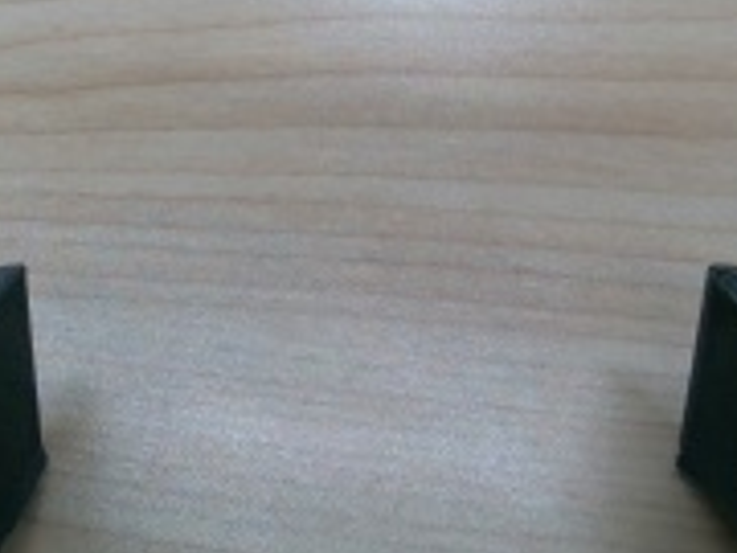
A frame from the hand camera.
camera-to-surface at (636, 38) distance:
138 millimetres
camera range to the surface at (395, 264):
116 millimetres
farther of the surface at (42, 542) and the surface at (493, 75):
the surface at (493, 75)
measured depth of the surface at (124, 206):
117 millimetres
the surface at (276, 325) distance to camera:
111 millimetres
